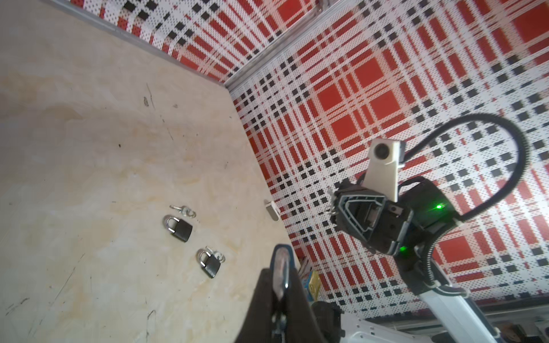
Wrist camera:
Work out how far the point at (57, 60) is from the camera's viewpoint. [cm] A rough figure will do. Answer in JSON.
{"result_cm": 30}

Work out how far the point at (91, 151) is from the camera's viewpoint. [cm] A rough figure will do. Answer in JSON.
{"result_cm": 29}

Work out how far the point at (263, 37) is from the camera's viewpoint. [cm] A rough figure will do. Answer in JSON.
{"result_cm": 68}

